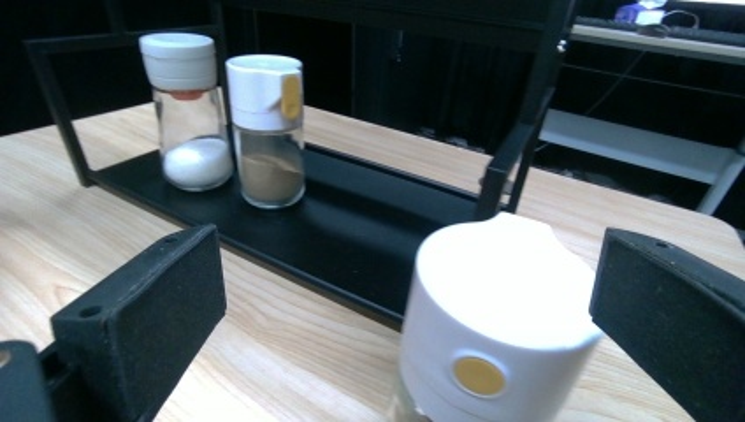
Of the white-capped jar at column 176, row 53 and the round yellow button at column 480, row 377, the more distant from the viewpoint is the white-capped jar.
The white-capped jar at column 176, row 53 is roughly 2.2 inches across.
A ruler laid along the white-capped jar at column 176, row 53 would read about 5.4 inches.
